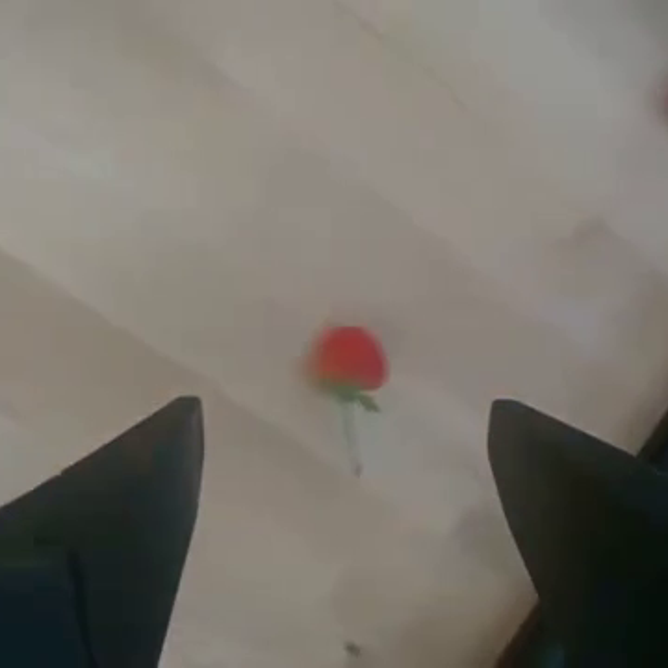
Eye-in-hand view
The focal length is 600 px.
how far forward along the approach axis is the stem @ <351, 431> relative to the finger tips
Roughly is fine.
4in more.
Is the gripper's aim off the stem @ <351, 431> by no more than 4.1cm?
no
